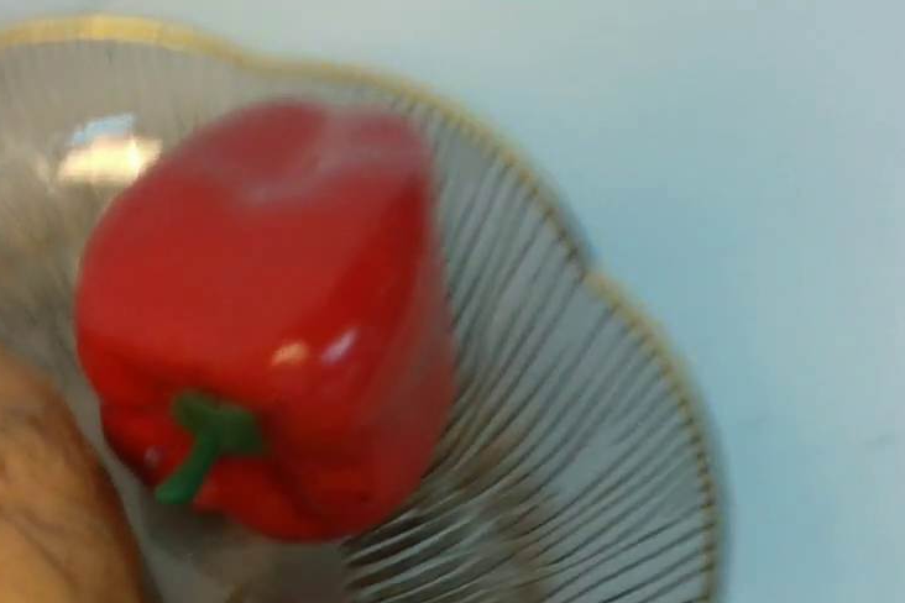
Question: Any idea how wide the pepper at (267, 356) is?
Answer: Probably around 7.7 cm.

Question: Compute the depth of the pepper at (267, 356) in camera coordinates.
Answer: 20.6 cm, roughly.

